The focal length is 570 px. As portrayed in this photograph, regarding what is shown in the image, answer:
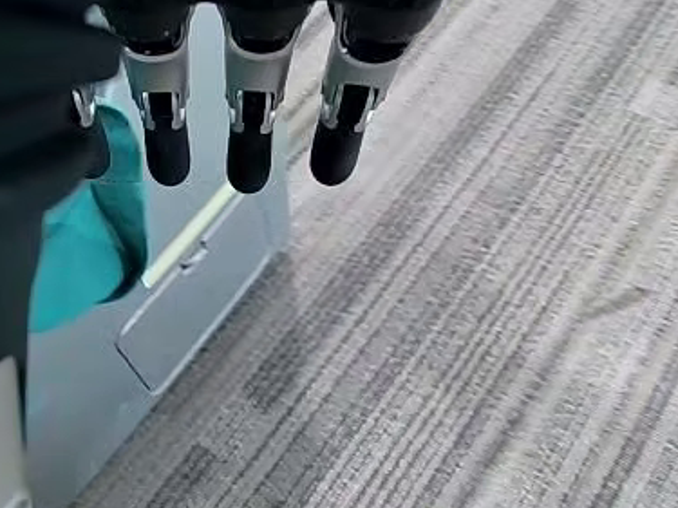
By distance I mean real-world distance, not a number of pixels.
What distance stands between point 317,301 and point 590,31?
0.392 metres

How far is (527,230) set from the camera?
0.491 metres

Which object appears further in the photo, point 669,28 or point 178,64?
point 669,28

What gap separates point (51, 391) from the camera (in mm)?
258

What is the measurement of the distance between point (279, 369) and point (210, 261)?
0.349ft

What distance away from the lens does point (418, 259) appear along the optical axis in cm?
47.1

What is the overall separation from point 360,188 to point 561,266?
165 millimetres

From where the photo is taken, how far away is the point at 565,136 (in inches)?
21.71

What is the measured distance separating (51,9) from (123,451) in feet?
1.232

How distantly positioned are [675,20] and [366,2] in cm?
65.7

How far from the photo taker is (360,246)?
0.478m

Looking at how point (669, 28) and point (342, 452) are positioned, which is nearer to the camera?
point (342, 452)

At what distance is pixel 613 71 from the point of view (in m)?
0.600

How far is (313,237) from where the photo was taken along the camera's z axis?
1.581ft

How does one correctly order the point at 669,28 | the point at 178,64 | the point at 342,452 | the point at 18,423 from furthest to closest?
the point at 669,28, the point at 342,452, the point at 178,64, the point at 18,423

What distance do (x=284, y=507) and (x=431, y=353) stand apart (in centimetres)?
15.0

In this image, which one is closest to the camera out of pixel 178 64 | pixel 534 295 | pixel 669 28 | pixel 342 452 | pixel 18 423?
pixel 18 423

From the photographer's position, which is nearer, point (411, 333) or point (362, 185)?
point (411, 333)

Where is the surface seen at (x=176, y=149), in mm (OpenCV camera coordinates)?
(-45, -30, 159)

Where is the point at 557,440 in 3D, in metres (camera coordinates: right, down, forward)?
(0.137, 0.121, 0.392)

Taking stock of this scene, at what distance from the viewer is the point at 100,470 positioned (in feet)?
1.156

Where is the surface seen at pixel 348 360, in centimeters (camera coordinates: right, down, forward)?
(0.6, 7.7, 41.6)

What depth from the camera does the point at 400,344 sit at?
42.6 centimetres
